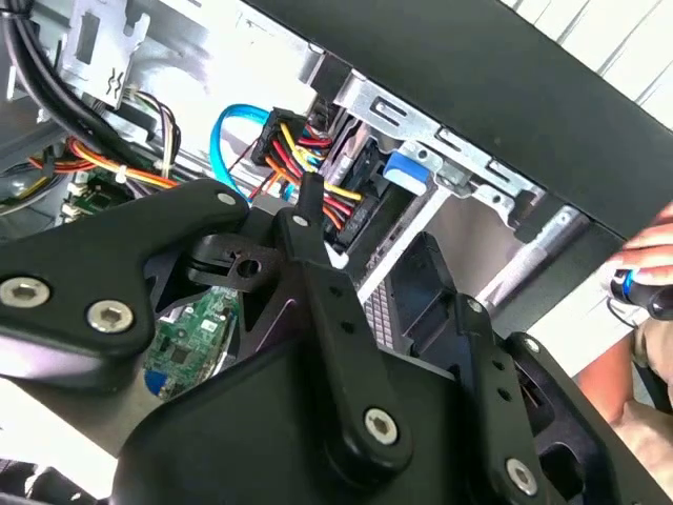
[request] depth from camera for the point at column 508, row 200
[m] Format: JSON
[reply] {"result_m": 0.161}
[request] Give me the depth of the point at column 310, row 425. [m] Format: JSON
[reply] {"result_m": 0.067}
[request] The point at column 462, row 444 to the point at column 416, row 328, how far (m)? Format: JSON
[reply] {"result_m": 0.054}
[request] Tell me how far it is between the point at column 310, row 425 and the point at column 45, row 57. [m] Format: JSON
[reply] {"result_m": 0.186}
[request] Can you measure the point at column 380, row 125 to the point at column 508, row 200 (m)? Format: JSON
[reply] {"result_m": 0.061}
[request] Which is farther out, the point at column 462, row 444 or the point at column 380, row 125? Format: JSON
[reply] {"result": "point at column 380, row 125"}
